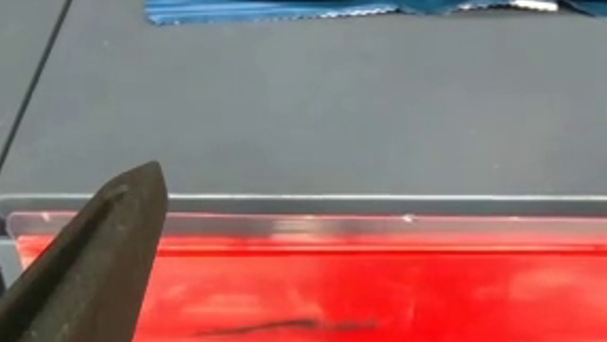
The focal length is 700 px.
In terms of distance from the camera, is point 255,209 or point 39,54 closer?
point 255,209

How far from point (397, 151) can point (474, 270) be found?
0.122 feet

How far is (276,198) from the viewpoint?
0.578ft

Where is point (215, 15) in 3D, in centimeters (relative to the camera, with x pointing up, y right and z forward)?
(4.7, -2.6, 21.9)

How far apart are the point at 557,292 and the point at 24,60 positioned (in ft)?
0.544

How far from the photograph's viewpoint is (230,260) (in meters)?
0.175

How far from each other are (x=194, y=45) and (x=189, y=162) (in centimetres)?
4.4

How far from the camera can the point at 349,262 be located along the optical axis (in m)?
0.172

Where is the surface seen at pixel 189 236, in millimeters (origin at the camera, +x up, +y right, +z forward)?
(-17, -28, 176)

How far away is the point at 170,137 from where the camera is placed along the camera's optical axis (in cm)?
19.3

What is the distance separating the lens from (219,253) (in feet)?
0.573

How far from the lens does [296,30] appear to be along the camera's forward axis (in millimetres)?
214

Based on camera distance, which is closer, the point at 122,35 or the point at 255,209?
the point at 255,209

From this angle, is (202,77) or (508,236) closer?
(508,236)

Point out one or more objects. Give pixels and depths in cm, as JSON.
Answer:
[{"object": "red rail", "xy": [414, 306], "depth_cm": 17.5}]

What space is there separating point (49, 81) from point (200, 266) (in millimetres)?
75

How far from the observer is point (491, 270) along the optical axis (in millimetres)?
168

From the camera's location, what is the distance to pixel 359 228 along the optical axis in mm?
170
